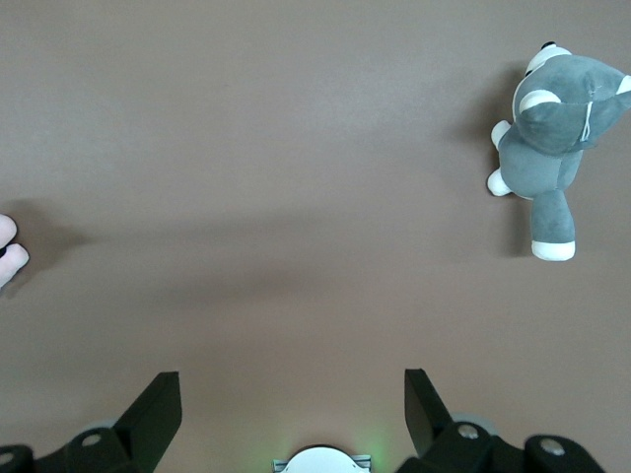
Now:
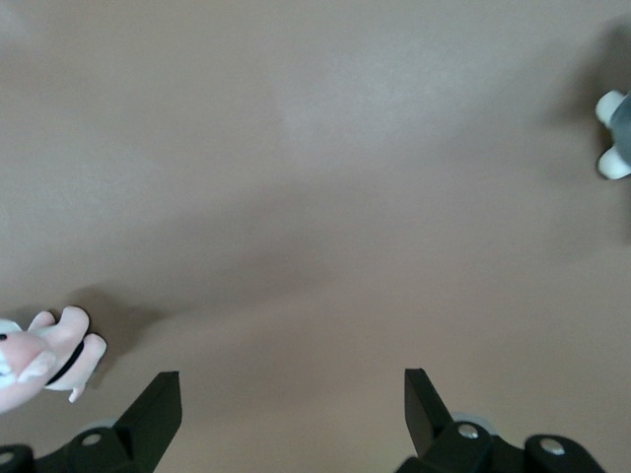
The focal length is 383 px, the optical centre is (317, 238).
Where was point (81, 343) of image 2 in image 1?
[3, 249]
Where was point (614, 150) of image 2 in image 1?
[500, 170]
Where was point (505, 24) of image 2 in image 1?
[428, 45]
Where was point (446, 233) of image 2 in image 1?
[352, 214]
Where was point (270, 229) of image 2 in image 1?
[199, 180]
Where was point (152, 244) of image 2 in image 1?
[90, 172]
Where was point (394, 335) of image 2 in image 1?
[293, 298]
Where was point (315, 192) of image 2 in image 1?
[245, 155]
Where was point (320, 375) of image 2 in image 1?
[221, 324]
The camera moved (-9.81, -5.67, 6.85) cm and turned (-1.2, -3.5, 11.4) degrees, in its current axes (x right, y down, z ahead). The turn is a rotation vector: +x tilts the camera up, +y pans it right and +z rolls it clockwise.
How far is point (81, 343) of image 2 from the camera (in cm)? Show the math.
Same point in image 1: (3, 249)
Lens distortion: small
Corrected for the turn = (3, 249) rotated by (1.2, 3.5, -11.4) degrees = (48, 297)
Disparity in y = 297 − 343 = -46 px
Pixels from centre = 297 − 238 = 59 px
Depth = (focal length × move down − pixels from centre × move ahead) ÷ disparity = (383 × (-5.67) − 59 × 6.85) ÷ (-46) = (-2171.61 − 404.15) ÷ (-46) = -2575.76 ÷ (-46) = 56.0 cm
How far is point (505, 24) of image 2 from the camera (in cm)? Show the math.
Same point in image 1: (428, 45)
Lens distortion: small
Corrected for the turn = (428, 45) rotated by (1.2, 3.5, -11.4) degrees = (412, 10)
Disparity in x = 412 − 505 = -93 px
Pixels from centre = 412 − 317 = 95 px
Depth = (focal length × move right − pixels from centre × move ahead) ÷ disparity = (383 × (-9.81) − 95 × 6.85) ÷ (-93) = (-3757.23 − 650.75) ÷ (-93) = -4407.98 ÷ (-93) = 47.4 cm
